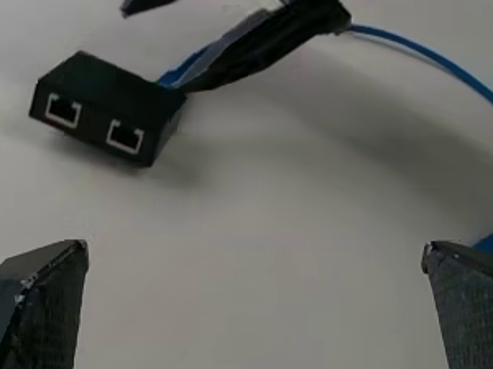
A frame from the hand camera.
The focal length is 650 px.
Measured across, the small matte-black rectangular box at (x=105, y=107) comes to 5.8 centimeters.
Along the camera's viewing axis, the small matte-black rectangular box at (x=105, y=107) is 27.3 centimeters out.
